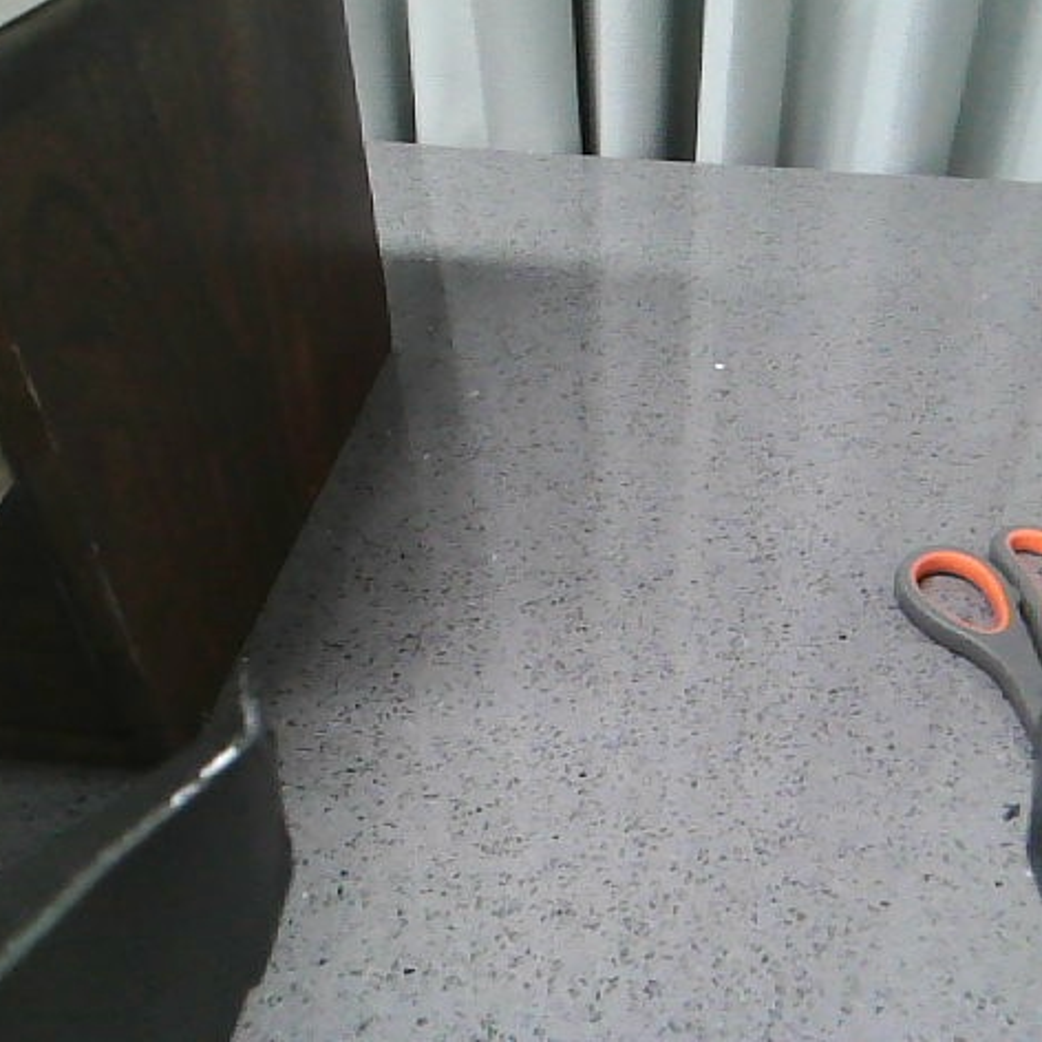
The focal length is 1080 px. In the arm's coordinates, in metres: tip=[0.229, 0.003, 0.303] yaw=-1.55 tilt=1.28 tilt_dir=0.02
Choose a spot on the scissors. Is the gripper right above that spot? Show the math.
Scissors: at (1025, 650)
Going straight down, the gripper lands: below the picture
Error right in the picture ≈ 0.126 m
Error up in the picture ≈ 0.185 m
Picture right, in the arm's axes = (cos(yaw), sin(yaw)) = (cos(-1.55), sin(-1.55)) = (0.021, -1.000)
Picture up, in the arm's axes = (-sin(yaw), cos(yaw)) = (1.000, 0.021)
Move = error right · picture right + error up · picture up = 0.126 · (0.021, -1.000) + 0.185 · (1.000, 0.021) = (0.188, -0.122) m
New position = tip + move = (0.229, 0.003) + (0.188, -0.122) = (0.417, -0.119) m
Distance to move = √(0.188² + (-0.122)²) = 0.224 m
Lined up (within 0.02 m)? 0.224 ≥ 0.02, so no
